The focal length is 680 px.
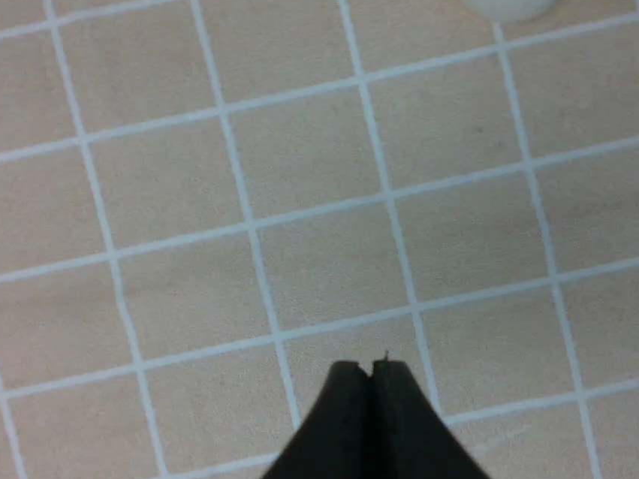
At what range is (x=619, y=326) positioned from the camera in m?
0.221

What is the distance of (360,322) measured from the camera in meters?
0.225

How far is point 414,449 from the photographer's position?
85 mm

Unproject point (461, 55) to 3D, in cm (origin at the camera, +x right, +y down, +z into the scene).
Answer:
(4.7, -6.1, 22.1)

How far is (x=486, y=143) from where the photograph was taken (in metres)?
0.221

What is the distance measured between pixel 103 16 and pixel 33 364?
0.118m

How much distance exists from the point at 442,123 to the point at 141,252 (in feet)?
0.356

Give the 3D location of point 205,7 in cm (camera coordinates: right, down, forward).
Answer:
(-3.7, -7.6, 22.5)

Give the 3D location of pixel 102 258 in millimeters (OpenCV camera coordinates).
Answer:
(-72, 6, 230)

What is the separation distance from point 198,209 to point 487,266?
0.098m

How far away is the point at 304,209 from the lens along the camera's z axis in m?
0.225

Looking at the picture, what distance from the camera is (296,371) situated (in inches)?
8.96

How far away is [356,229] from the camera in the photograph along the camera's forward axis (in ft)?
0.736

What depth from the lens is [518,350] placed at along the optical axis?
0.731ft

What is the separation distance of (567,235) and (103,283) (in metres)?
0.155

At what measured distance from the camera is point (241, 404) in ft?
0.752

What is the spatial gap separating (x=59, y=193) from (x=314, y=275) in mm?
88

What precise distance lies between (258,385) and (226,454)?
0.085 ft
